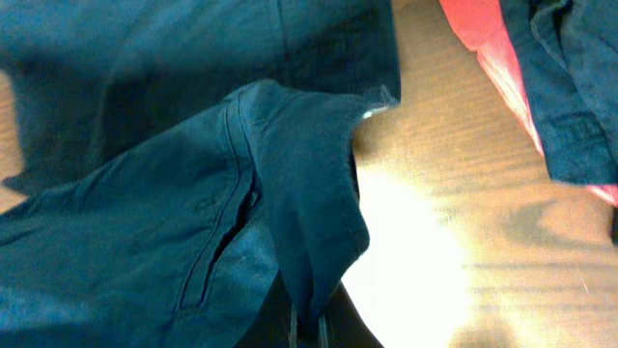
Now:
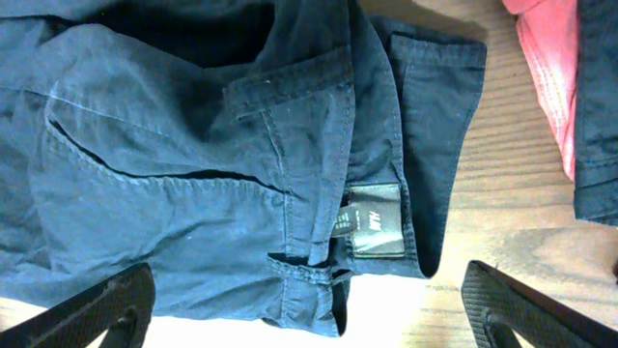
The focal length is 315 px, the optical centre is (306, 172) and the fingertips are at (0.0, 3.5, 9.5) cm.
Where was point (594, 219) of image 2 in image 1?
[566, 180]
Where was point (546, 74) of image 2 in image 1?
[503, 84]
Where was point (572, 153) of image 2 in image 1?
[536, 133]
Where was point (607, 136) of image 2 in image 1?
[554, 117]
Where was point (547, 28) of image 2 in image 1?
[495, 56]
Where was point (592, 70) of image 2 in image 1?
[527, 75]
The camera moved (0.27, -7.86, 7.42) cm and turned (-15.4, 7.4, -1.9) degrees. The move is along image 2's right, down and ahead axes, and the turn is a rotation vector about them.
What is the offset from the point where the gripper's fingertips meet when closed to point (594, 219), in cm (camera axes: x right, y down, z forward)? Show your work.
Same point in image 1: (566, 180)
Lens distortion: small
With the camera's turn undone = (566, 180) rotated by (15.4, -7.4, 1.9) degrees = (510, 104)
Parallax in y = 104 - 219 = -115 px
Pixels from centre = 104 - 172 = -68 px
Depth = (focal length · move down - pixels from centre · move ahead) / parallax = (315 · (-7.86) - (-68) · 7.42) / (-115) = (-2475.9 - (-504.56)) / (-115) = -1971.34 / (-115) = 17.1 cm
Right of the camera ≈ 15.9 cm
Down from the camera ≈ 2.6 cm
Offset = (right, down, depth) - fingertips = (15.9, 2.6, 17.1) - (0.0, 3.5, 9.5) = (15.9, -0.9, 7.6) cm
Between the fingers? no
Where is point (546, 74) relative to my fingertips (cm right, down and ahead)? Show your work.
Same point in image 1: (503, 84)
Lens distortion: small
With the camera's turn undone = (503, 84) rotated by (15.4, -7.4, 1.9) degrees = (473, 0)
Parallax in y = 0 - 74 = -74 px
Pixels from centre = 0 - 172 = -172 px
Depth = (focal length · move down - pixels from centre · move ahead) / parallax = (315 · (-7.86) - (-172) · 7.42) / (-74) = (-2475.9 - (-1276.24)) / (-74) = -1199.66 / (-74) = 16.2 cm
Right of the camera ≈ 12.5 cm
Down from the camera ≈ -5.1 cm
Offset = (right, down, depth) - fingertips = (12.5, -5.1, 16.2) - (0.0, 3.5, 9.5) = (12.5, -8.6, 6.7) cm
Between the fingers? no
